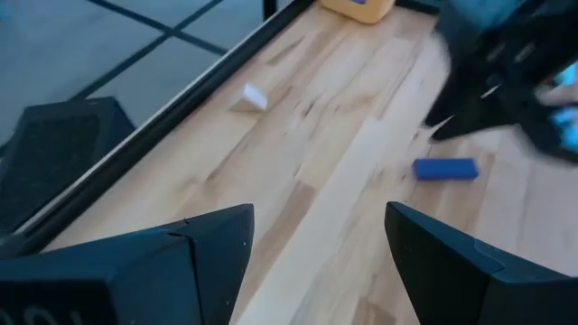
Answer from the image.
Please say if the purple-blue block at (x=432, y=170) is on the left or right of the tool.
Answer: right
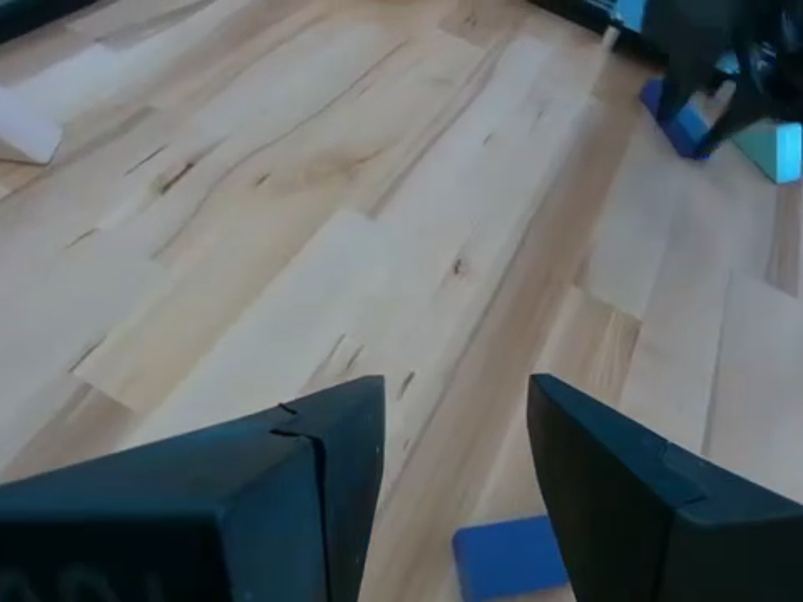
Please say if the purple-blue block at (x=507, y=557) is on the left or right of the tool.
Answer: right
